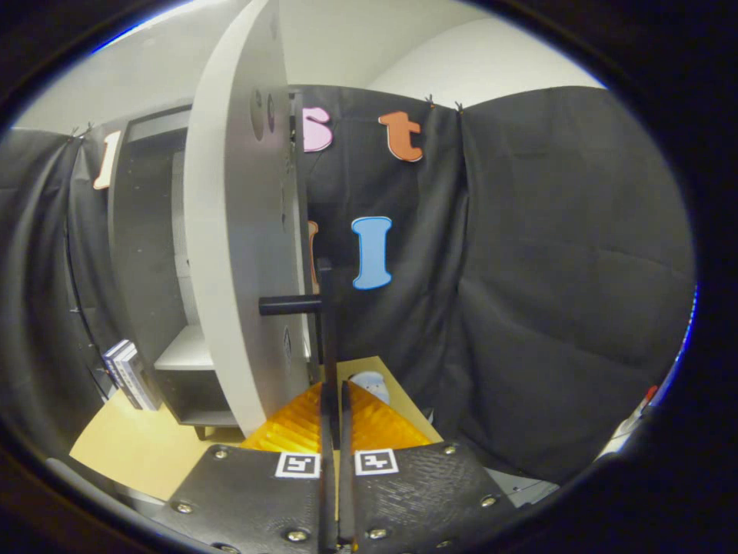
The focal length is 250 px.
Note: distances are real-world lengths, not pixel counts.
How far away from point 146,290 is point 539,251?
112.0cm

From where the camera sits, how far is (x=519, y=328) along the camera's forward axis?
31.84 inches

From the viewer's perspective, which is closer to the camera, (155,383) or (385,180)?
(155,383)

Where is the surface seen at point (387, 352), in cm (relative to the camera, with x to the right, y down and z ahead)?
(8.7, 38.3, 107.5)

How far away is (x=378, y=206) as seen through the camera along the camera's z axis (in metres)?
0.90

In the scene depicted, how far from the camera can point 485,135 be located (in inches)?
30.73

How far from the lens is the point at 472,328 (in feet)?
3.27

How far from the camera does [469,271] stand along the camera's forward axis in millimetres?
1014

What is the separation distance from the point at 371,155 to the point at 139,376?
115.8 centimetres

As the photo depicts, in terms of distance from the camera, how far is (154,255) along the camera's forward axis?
43.5 cm

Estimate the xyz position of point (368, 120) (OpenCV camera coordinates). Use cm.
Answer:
(2.4, -68.4, 78.7)

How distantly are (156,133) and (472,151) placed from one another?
1060 millimetres

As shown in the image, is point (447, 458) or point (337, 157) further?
point (337, 157)

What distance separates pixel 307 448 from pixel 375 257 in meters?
0.90

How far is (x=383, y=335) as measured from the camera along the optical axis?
1.05m

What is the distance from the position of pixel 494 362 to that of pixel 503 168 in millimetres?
868

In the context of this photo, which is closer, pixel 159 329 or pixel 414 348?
pixel 159 329

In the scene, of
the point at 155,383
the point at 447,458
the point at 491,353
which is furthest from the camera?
the point at 491,353

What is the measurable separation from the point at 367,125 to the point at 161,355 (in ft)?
3.46

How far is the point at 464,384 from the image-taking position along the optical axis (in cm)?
107.6

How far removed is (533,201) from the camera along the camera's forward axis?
2.301ft

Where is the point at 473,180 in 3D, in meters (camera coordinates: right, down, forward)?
(0.441, -0.451, 0.904)

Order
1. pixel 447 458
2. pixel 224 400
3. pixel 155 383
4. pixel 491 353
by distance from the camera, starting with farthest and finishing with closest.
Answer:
pixel 491 353 → pixel 224 400 → pixel 155 383 → pixel 447 458
